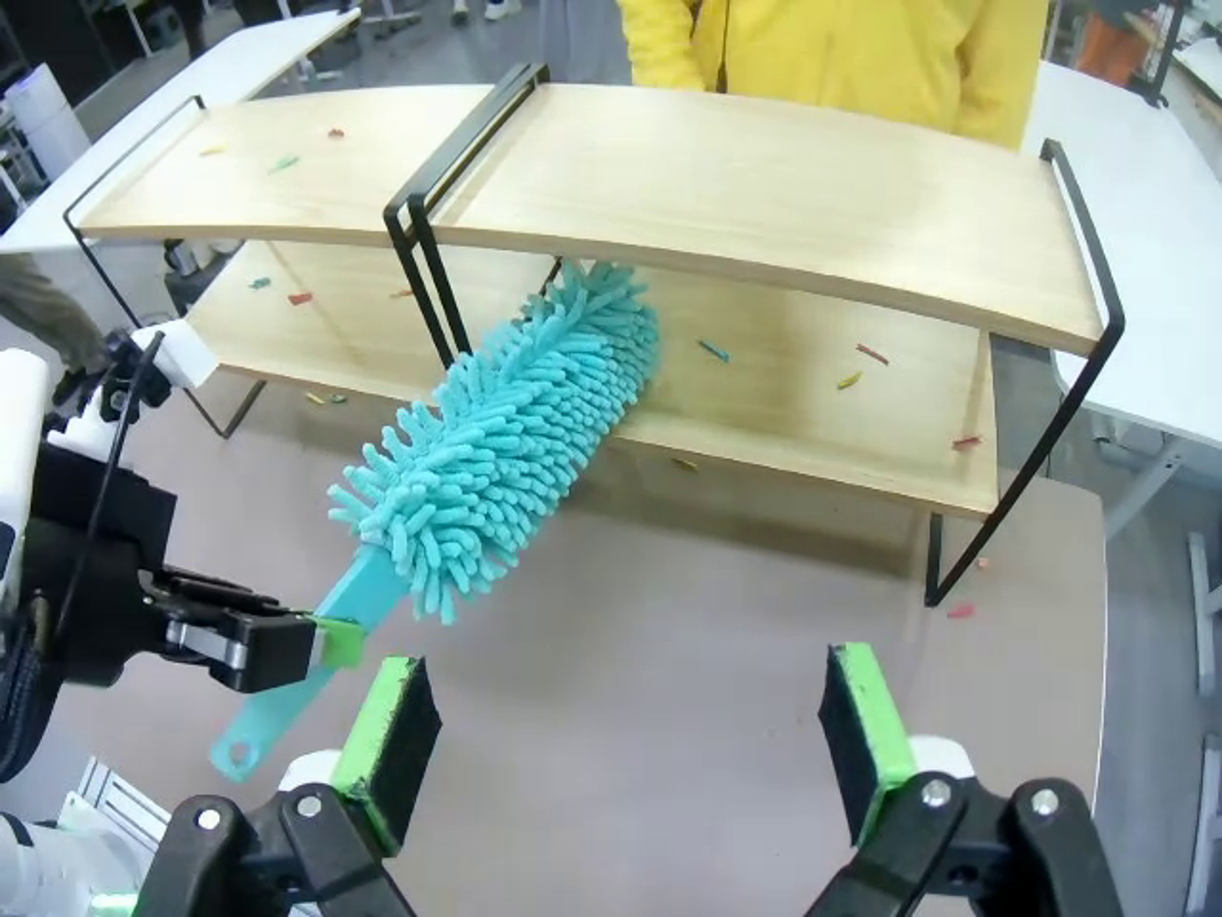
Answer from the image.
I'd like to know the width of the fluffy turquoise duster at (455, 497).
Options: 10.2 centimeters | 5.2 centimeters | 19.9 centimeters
10.2 centimeters
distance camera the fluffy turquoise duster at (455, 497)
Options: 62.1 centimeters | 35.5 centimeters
35.5 centimeters
